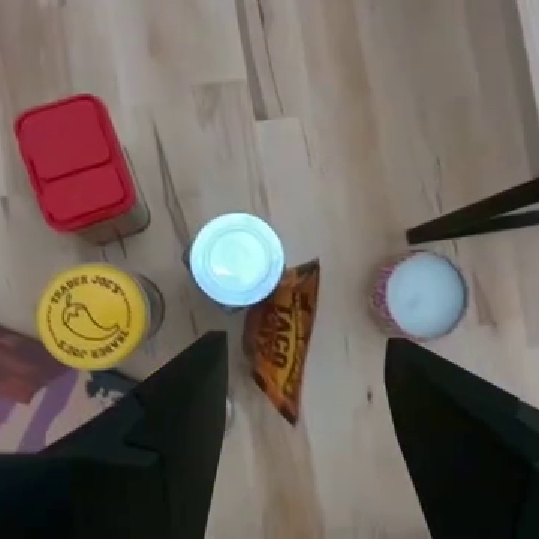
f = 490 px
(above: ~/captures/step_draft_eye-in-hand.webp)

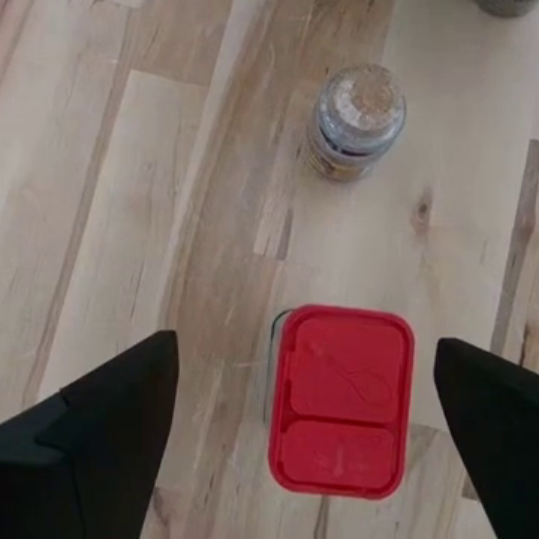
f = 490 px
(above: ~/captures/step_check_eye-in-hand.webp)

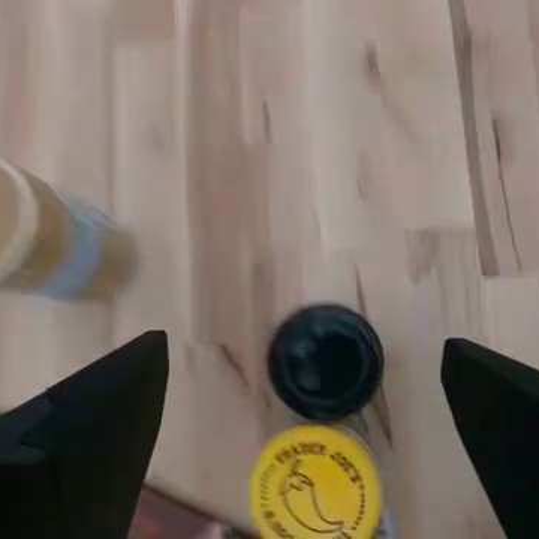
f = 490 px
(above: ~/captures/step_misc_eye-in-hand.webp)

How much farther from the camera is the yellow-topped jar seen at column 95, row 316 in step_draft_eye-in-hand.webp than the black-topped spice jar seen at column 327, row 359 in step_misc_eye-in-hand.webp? 3.5 centimetres
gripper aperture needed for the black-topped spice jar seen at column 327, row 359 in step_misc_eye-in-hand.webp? Approximately 4.4 centimetres
